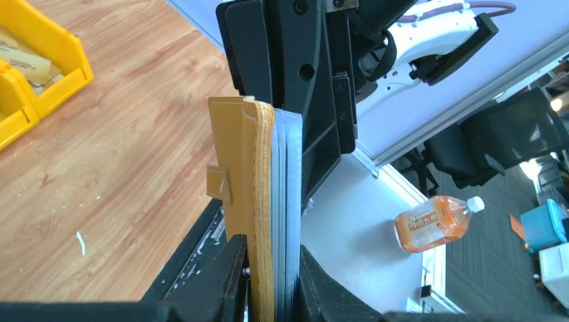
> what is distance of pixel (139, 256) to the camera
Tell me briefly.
0.492 meters, roughly.
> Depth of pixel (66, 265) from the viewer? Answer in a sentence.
It's 0.433 meters away.
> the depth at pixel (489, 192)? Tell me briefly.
3.483 meters from the camera.
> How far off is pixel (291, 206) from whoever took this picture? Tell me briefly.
0.102 meters, roughly.
